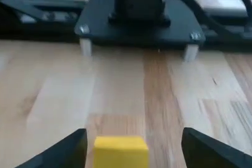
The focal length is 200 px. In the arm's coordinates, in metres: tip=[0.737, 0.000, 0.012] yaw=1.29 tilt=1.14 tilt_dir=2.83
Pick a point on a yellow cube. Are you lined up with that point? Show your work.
Yellow cube: pixel (120, 166)
Where the gripper would land, going straight down: (136, 138)
Offset right in the image ≈ -0.008 m
Offset up in the image ≈ -0.014 m
Image right, in the arm's axes = (cos(yaw), sin(yaw)) = (cos(1.29), sin(1.29)) = (0.277, 0.961)
Image up, in the arm's axes = (-sin(yaw), cos(yaw)) = (-0.961, 0.277)
Move = offset right × image right + offset up × image up = -0.008 × (0.277, 0.961) + (-0.014) × (-0.961, 0.277) = (0.011, -0.012) m
Goal = tip + move = (0.737, 0.000) + (0.011, -0.012) = (0.748, -0.012) m
Distance to move = √(0.011² + (-0.012)²) = 0.016 m
Lined up (within 0.02 m)? 0.016 < 0.02, so yes
